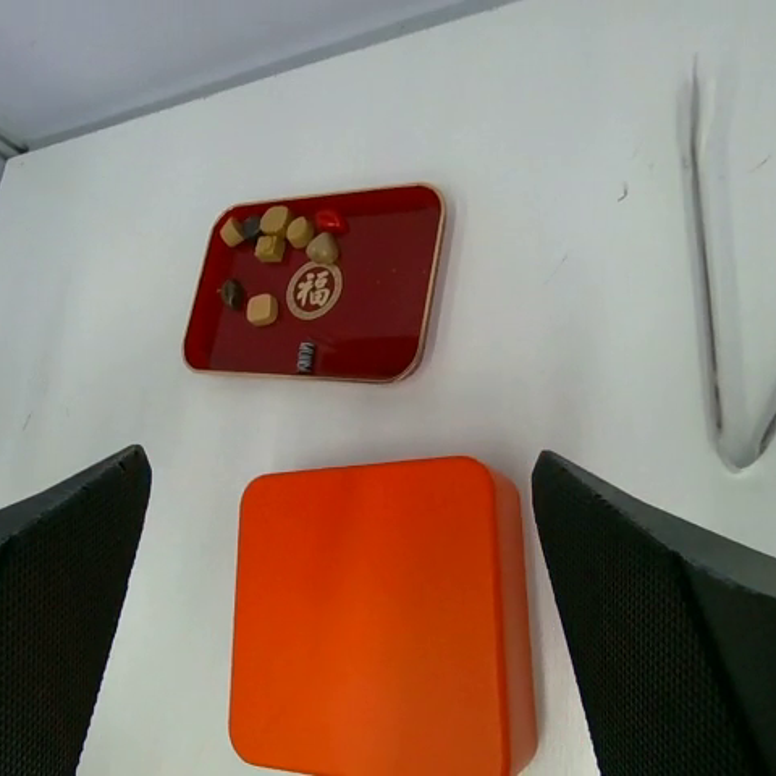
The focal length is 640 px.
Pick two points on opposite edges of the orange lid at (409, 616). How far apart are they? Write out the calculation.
Physical span ~ 18.6 cm
Endpoints: (236, 616), (526, 616)
Apparent span = 526 - 236 = 290 px
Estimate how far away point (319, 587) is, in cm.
39.7
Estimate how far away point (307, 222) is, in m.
0.557
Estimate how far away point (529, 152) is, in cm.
48.4
